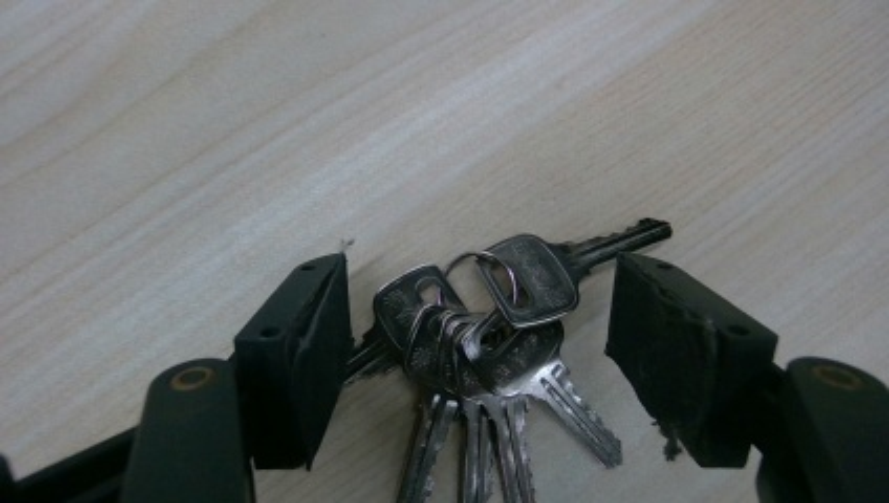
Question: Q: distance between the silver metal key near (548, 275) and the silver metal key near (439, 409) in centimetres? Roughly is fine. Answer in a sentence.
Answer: I get 4 centimeters.

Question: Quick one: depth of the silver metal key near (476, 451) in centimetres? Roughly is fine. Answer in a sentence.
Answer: That's 11 centimeters.

